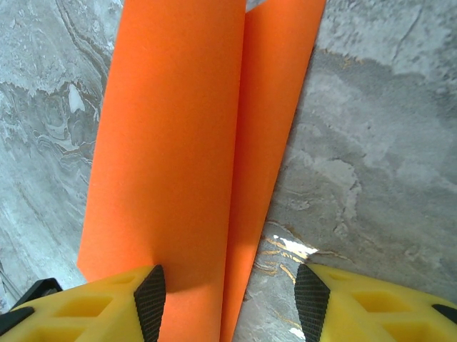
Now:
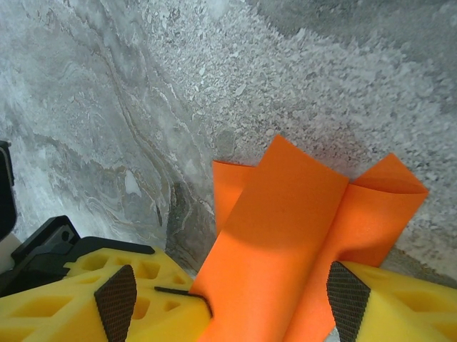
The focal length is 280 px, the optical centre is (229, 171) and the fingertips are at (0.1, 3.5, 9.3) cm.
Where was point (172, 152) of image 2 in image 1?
[109, 40]
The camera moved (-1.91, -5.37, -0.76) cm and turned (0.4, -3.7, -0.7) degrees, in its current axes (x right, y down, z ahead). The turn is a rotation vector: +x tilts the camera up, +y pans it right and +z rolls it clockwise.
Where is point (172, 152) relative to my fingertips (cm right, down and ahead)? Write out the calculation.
Match in image 1: (109, 40)
Lens distortion: small
Corrected for the turn = (109, 40) rotated by (-0.4, 3.7, 0.7) degrees = (132, 44)
Disparity in y = 44 − 152 = -108 px
Pixels from centre = 44 − 171 = -127 px
Depth = (focal length × move down − pixels from centre × move ahead) / disparity = (280 × (-5.37) − (-127) × (-0.76)) / (-108) = (-1503.6 − 96.52) / (-108) = -1600.12 / (-108) = 14.8 cm
Right of the camera = (x − centre x) × depth / focal length = (172 − 229) × 14.8 / 280 = -3.0 cm
Down from the camera = (y − centre y) × depth / focal length = (152 − 171) × 14.8 / 280 = -1.0 cm
From the fingertips = (right, down, depth) − fingertips = (-3.0, -1.0, 14.8) − (0.1, 3.5, 9.3) = (-3.1, -4.5, 5.5) cm
Between the fingers? no
